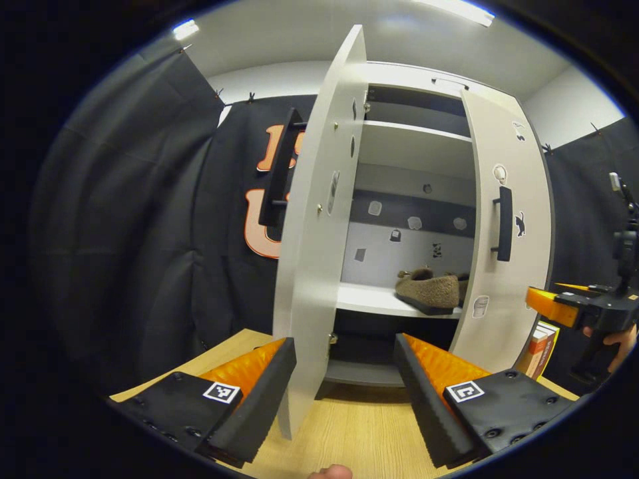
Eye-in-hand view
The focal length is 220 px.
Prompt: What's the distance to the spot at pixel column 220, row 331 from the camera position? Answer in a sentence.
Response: The spot at pixel column 220, row 331 has a depth from the camera of 87.1 centimetres.

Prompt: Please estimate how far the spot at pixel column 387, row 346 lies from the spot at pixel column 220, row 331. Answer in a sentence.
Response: Going straight from the spot at pixel column 387, row 346 to the spot at pixel column 220, row 331 covers 78.5 centimetres.

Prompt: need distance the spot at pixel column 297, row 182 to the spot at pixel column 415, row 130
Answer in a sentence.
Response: The actual distance between the spot at pixel column 297, row 182 and the spot at pixel column 415, row 130 is close to 44.6 centimetres.

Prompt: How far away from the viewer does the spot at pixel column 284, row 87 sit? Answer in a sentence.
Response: The distance between the lens and the spot at pixel column 284, row 87 is 96.8 centimetres.

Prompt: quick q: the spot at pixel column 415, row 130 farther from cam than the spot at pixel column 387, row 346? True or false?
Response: false

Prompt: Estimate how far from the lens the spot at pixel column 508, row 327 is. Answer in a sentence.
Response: The distance between the lens and the spot at pixel column 508, row 327 is 27.1 centimetres.

